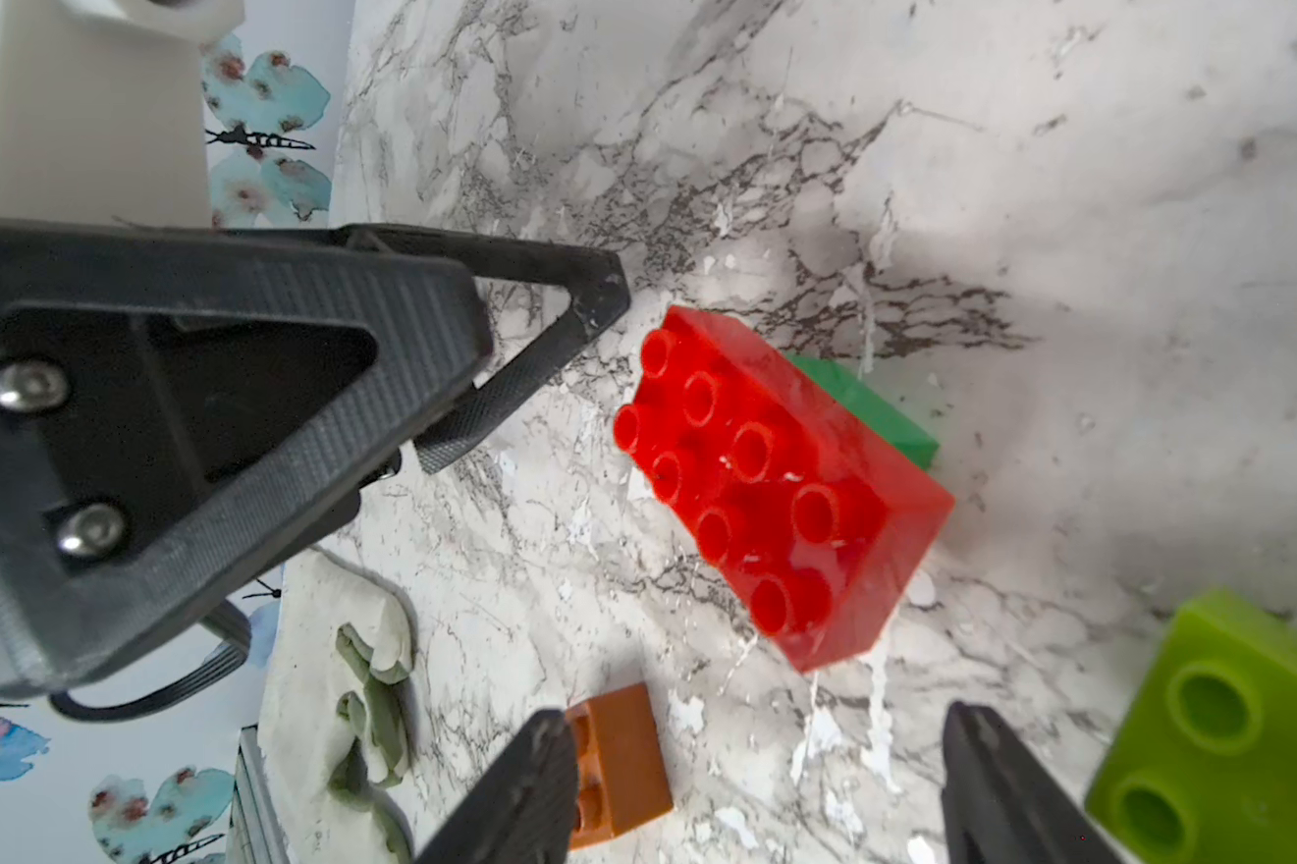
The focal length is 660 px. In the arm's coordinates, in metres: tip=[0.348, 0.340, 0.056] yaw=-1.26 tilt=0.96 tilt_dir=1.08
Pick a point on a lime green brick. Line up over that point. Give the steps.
Lime green brick: at (1291, 785)
Where the gripper would land: (924, 684)
Error right in the image ≈ 0.059 m
Error up in the image ≈ 0.004 m
Image right, in the arm's axes = (cos(yaw), sin(yaw)) = (cos(-1.26), sin(-1.26)) = (0.306, -0.952)
Image up, in the arm's axes = (-sin(yaw), cos(yaw)) = (0.952, 0.306)
Move = error right × image right + error up × image up = 0.059 × (0.306, -0.952) + 0.004 × (0.952, 0.306) = (0.022, -0.055) m
Goal = tip + move = (0.348, 0.340) + (0.022, -0.055) = (0.370, 0.285) m
Distance to move = √(0.022² + (-0.055)²) = 0.059 m
Lined up before moving (within 0.02 m)? 0.059 ≥ 0.02, so no
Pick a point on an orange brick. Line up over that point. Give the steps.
Orange brick: at (617, 736)
Where the gripper would land: (924, 684)
Error right in the image ≈ -0.087 m
Error up in the image ≈ -0.027 m
Image right, in the arm's axes = (cos(yaw), sin(yaw)) = (cos(-1.26), sin(-1.26)) = (0.306, -0.952)
Image up, in the arm's axes = (-sin(yaw), cos(yaw)) = (0.952, 0.306)
Move = error right × image right + error up × image up = -0.087 × (0.306, -0.952) + (-0.027) × (0.952, 0.306) = (-0.052, 0.075) m
Goal = tip + move = (0.348, 0.340) + (-0.052, 0.075) = (0.296, 0.415) m
Distance to move = √((-0.052)² + 0.075²) = 0.091 m
Lined up before moving (within 0.02 m)? 0.091 ≥ 0.02, so no
